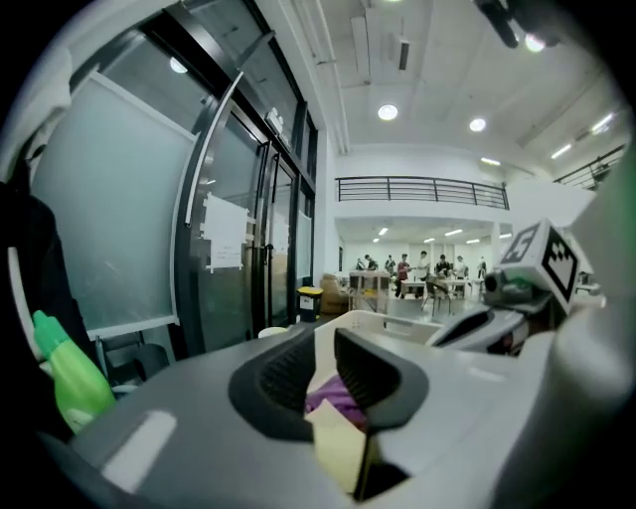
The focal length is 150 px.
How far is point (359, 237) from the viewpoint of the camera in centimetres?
527.7

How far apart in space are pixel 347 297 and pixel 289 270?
118.5 centimetres

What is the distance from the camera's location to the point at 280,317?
6.632 ft

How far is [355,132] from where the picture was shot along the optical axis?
3814 millimetres

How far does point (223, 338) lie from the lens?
3.412 ft

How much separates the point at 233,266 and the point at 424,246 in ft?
17.88

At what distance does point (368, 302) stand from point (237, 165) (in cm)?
228.0

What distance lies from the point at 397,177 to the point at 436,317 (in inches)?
152.97

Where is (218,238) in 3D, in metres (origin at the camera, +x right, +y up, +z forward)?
(-0.818, 0.123, 1.026)

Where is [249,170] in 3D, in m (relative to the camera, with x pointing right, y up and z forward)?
(-0.758, 0.864, 1.346)

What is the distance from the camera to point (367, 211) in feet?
13.38

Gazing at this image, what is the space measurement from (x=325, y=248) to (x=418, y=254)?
11.331 ft

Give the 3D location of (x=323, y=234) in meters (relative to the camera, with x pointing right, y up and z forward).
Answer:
(0.007, 0.430, 3.243)

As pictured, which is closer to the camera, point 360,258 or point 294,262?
point 294,262

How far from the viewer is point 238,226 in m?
1.24

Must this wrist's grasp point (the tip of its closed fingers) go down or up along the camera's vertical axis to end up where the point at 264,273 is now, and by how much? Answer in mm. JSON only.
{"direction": "down", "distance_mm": 171}

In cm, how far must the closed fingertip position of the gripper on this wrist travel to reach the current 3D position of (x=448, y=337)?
11.9

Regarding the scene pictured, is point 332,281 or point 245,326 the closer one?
point 245,326

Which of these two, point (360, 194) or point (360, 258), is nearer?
point (360, 194)

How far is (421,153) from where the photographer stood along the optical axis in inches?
152.06

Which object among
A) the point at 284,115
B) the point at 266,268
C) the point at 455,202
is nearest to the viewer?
the point at 266,268

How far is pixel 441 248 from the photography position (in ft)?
14.62

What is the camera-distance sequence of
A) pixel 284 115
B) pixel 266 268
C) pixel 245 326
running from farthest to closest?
1. pixel 284 115
2. pixel 266 268
3. pixel 245 326

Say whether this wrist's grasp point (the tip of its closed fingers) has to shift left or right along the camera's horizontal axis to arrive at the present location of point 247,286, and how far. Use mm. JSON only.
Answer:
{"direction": "left", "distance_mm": 759}

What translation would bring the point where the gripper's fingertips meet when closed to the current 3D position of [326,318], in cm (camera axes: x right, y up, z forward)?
(5.0, -109.8, 242.5)

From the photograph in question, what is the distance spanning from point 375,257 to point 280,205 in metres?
3.74

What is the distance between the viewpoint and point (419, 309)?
289.7 cm
